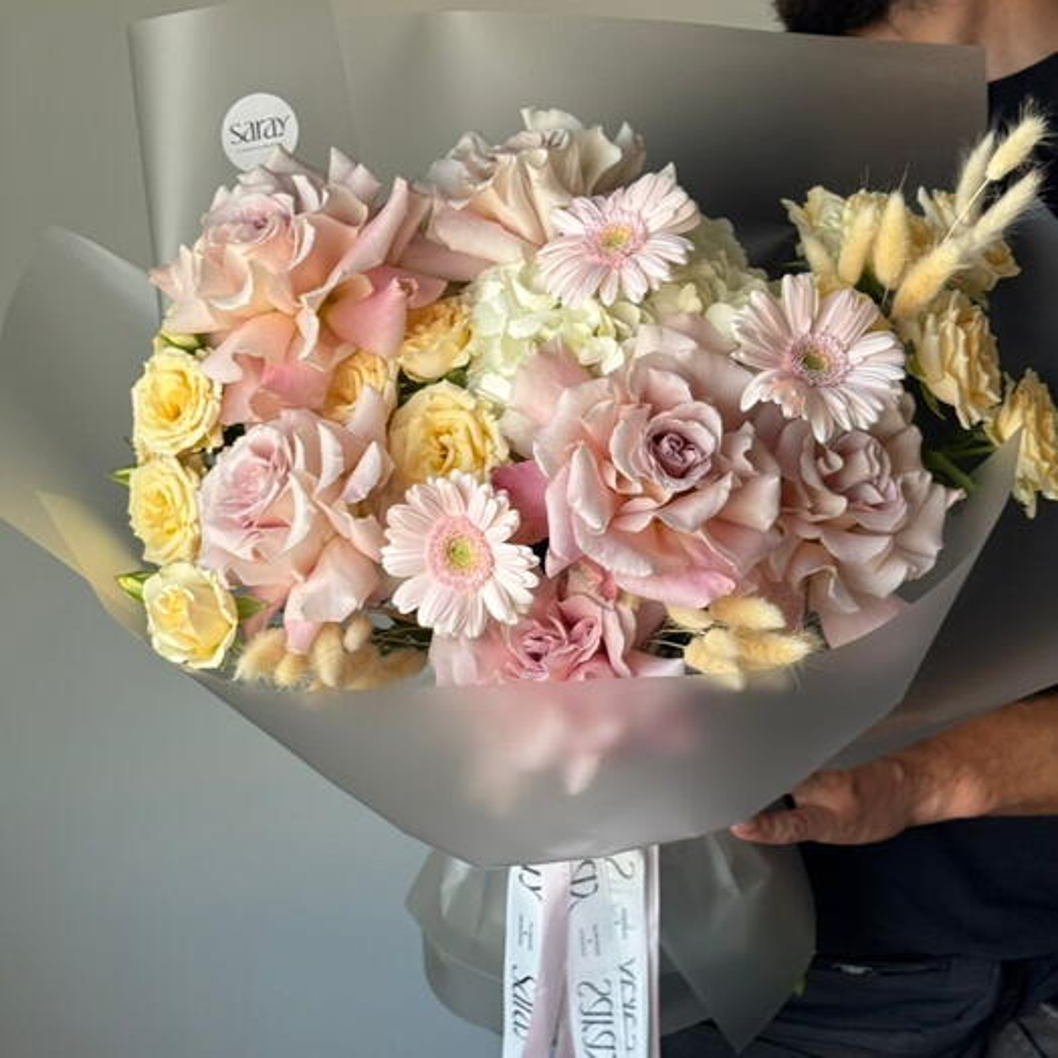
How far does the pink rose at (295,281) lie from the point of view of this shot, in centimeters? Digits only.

116.1

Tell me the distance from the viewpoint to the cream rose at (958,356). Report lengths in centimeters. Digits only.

116.5

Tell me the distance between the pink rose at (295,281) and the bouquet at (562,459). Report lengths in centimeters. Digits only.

17.4

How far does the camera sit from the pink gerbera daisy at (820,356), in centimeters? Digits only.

112.2

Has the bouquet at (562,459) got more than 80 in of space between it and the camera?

No

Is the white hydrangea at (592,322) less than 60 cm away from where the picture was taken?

No

